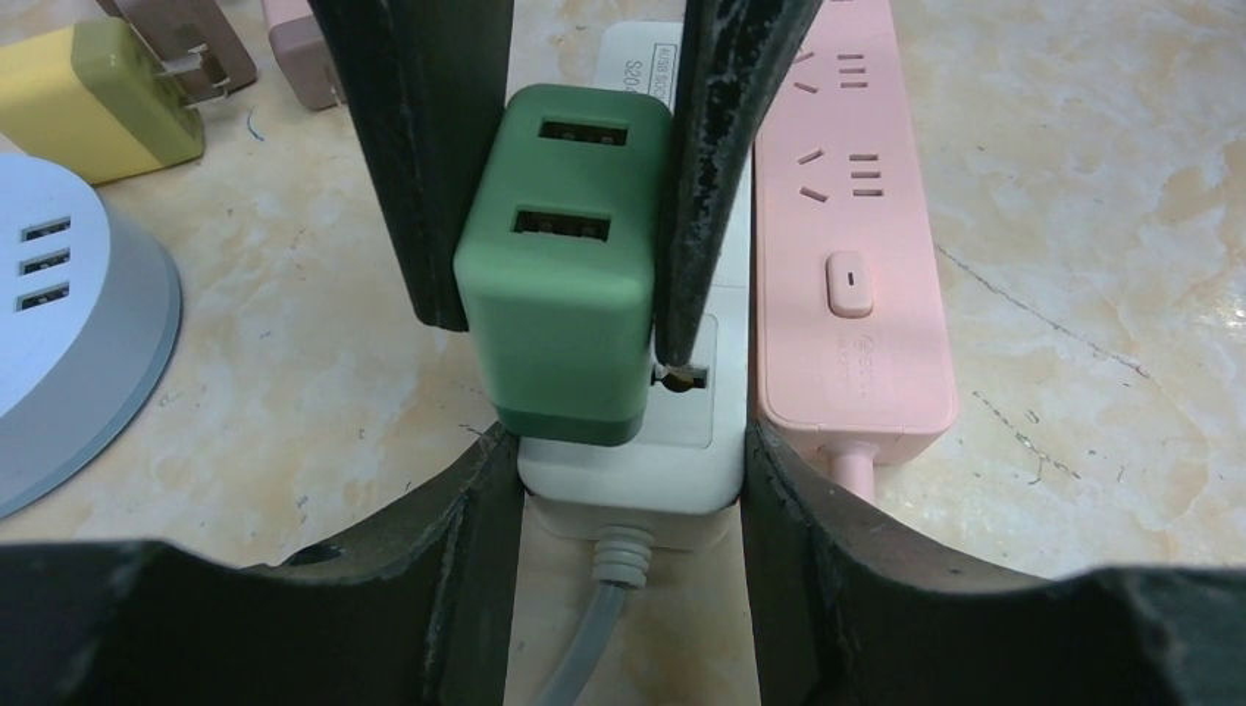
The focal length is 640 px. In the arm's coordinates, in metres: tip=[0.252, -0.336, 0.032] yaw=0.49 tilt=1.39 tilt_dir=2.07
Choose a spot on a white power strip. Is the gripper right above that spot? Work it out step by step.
White power strip: at (88, 272)
Where the gripper would land: (633, 435)
Offset right in the image ≈ -0.142 m
Offset up in the image ≈ 0.044 m
Image right, in the arm's axes = (cos(yaw), sin(yaw)) = (cos(0.49), sin(0.49)) = (0.882, 0.471)
Image up, in the arm's axes = (-sin(yaw), cos(yaw)) = (-0.471, 0.882)
Move = offset right × image right + offset up × image up = -0.142 × (0.882, 0.471) + 0.044 × (-0.471, 0.882) = (-0.146, -0.028) m
New position = tip + move = (0.252, -0.336) + (-0.146, -0.028) = (0.106, -0.364) m
Distance to move = √((-0.146)² + (-0.028)²) = 0.149 m
Lined up (within 0.02 m)? 0.149 ≥ 0.02, so no
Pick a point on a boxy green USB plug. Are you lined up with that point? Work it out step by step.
Boxy green USB plug: at (556, 246)
Where the gripper would land: (633, 435)
Offset right in the image ≈ -0.002 m
Offset up in the image ≈ -0.007 m (measured parallel to the ground, though from here the point appears above the landing spot)
Image right, in the arm's axes = (cos(yaw), sin(yaw)) = (cos(0.49), sin(0.49)) = (0.882, 0.471)
Image up, in the arm's axes = (-sin(yaw), cos(yaw)) = (-0.471, 0.882)
Move = offset right × image right + offset up × image up = -0.002 × (0.882, 0.471) + (-0.007) × (-0.471, 0.882) = (0.002, -0.007) m
New position = tip + move = (0.252, -0.336) + (0.002, -0.007) = (0.254, -0.343) m
Distance to move = √(0.002² + (-0.007)²) = 0.007 m
Lined up (within 0.02 m)? 0.007 < 0.02, so yes
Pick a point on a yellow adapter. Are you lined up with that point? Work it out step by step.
Yellow adapter: at (97, 116)
Where the gripper would land: (633, 435)
Offset right in the image ≈ -0.166 m
Offset up in the image ≈ 0.105 m
Image right, in the arm's axes = (cos(yaw), sin(yaw)) = (cos(0.49), sin(0.49)) = (0.882, 0.471)
Image up, in the arm's axes = (-sin(yaw), cos(yaw)) = (-0.471, 0.882)
Move = offset right × image right + offset up × image up = -0.166 × (0.882, 0.471) + 0.105 × (-0.471, 0.882) = (-0.196, 0.014) m
New position = tip + move = (0.252, -0.336) + (-0.196, 0.014) = (0.056, -0.322) m
Distance to move = √((-0.196)² + 0.014²) = 0.196 m
Lined up (within 0.02 m)? 0.196 ≥ 0.02, so no
